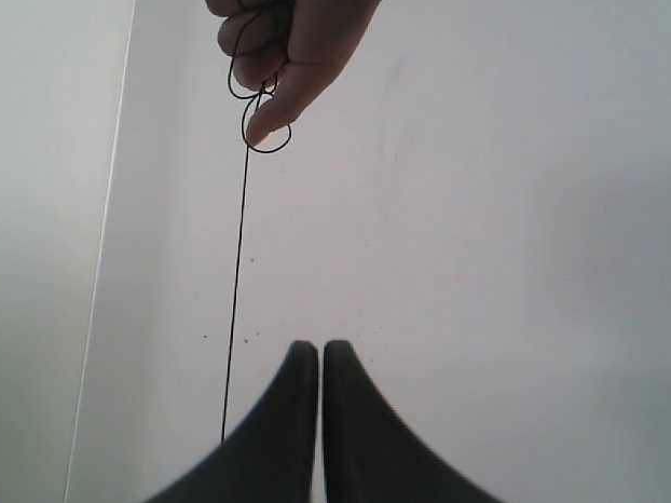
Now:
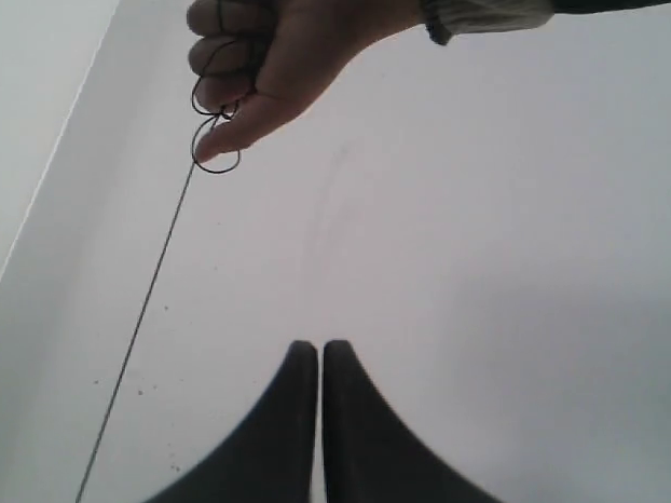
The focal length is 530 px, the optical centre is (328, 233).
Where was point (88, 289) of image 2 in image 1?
[184, 256]
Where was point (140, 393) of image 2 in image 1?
[246, 341]
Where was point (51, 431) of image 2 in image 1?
[182, 386]
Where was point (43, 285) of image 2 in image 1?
[145, 258]
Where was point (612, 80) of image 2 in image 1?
out of view
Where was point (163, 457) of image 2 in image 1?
hidden
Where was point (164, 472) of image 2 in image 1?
hidden
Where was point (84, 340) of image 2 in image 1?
[191, 302]
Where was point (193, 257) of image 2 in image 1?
[271, 208]
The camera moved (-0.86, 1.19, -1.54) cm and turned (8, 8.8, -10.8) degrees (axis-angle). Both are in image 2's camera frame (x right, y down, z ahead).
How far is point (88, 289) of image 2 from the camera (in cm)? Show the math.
In image 1: (184, 256)
Lens distortion: small
Without the rotation = (184, 256) rotated by (-8, -8.8, 10.8) degrees = (81, 297)
Shift in y = 297 − 289 = 8 px, too small to triangulate
Estimated depth ≈ 93.7 cm
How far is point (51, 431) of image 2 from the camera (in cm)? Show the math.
In image 1: (182, 386)
Lens distortion: small
Without the rotation = (182, 386) rotated by (-8, -8.8, 10.8) degrees = (43, 440)
Shift in y = 440 − 431 = 9 px, too small to triangulate
Estimated depth ≈ 85.5 cm
